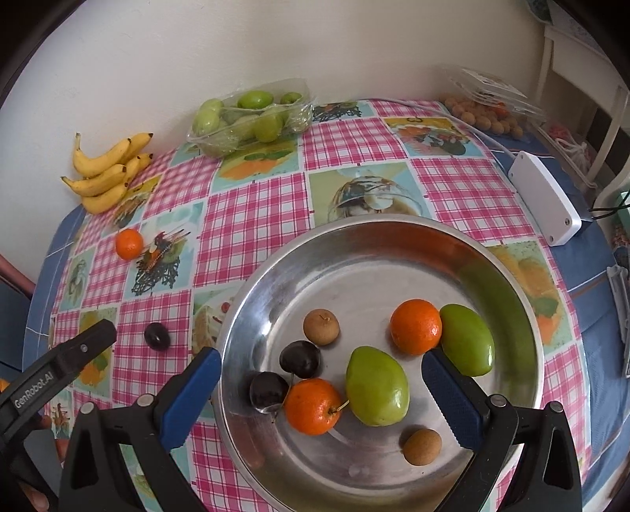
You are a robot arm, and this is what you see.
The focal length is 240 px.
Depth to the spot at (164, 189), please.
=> 30.1 cm
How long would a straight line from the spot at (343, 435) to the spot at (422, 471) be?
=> 6.8 cm
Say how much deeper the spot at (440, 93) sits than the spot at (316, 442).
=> 16.5 cm
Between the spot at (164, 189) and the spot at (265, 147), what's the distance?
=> 17.1 cm
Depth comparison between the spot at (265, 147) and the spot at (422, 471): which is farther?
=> the spot at (265, 147)
